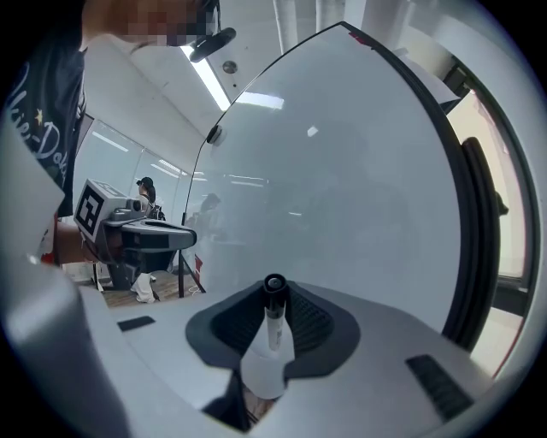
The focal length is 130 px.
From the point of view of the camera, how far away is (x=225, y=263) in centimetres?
32.0

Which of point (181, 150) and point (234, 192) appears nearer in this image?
point (234, 192)

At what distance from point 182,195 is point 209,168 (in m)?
3.000

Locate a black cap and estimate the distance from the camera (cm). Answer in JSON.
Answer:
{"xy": [273, 289], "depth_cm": 9.8}

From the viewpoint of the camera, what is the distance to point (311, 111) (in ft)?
0.617

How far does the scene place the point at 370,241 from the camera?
115 mm

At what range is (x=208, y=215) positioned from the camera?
0.467m

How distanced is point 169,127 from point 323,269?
3.761 m

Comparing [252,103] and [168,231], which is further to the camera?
[252,103]

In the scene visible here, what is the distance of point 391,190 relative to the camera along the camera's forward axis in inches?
4.13

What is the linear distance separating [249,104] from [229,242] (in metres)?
0.488

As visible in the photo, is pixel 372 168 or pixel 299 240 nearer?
pixel 372 168

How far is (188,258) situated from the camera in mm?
592

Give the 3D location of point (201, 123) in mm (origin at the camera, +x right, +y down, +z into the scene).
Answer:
(-1769, -2276, 2445)

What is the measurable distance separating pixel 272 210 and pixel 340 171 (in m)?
0.126

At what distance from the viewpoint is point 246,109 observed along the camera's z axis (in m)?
0.396

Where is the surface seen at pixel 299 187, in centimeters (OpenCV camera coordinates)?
(3.7, -4.6, 18.9)

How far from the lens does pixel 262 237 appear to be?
0.233 meters
